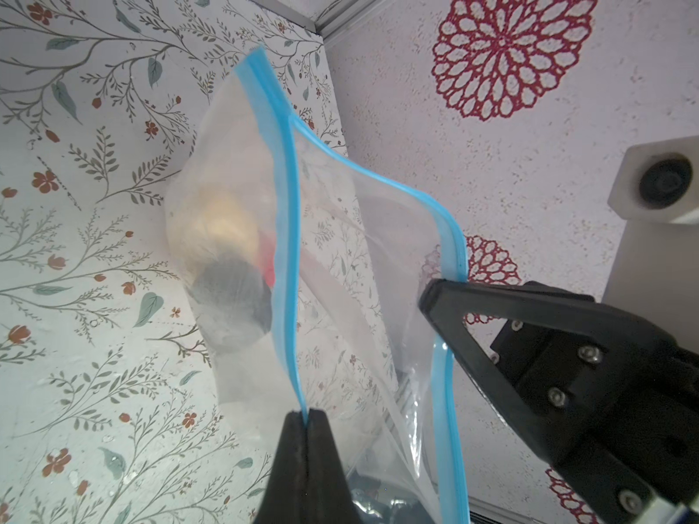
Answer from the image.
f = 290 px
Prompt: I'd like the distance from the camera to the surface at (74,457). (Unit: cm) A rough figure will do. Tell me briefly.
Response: The distance from the camera to the surface at (74,457) is 20 cm.

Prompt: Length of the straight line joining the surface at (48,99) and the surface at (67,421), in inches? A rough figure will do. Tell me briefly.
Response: From the surface at (48,99) to the surface at (67,421) it is 10 in.

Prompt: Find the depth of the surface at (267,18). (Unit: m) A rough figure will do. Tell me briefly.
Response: The surface at (267,18) lies at roughly 0.44 m from the camera.

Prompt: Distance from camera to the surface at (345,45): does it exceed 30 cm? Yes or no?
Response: yes

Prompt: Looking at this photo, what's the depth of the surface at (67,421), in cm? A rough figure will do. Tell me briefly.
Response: From the viewpoint of this photo, the surface at (67,421) is 20 cm away.

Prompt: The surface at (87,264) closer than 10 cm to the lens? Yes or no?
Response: no

